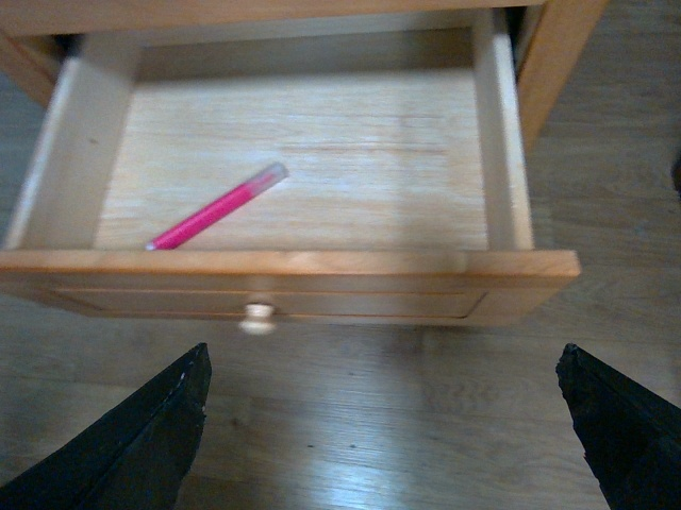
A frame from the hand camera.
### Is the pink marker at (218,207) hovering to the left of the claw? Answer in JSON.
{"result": true}

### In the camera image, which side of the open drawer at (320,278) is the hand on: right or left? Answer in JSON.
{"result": "right"}

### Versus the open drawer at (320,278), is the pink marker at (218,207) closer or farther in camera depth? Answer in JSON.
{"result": "farther"}

